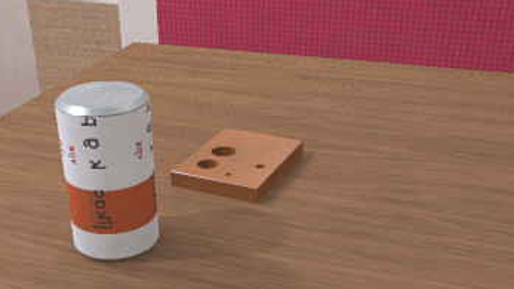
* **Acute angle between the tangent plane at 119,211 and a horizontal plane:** 90°
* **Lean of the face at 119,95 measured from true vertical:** 90°
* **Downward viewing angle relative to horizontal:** 23°
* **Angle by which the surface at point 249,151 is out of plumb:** 90°
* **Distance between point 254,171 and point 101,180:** 17.9 centimeters
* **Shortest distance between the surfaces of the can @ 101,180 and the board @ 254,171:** 7.0 centimeters
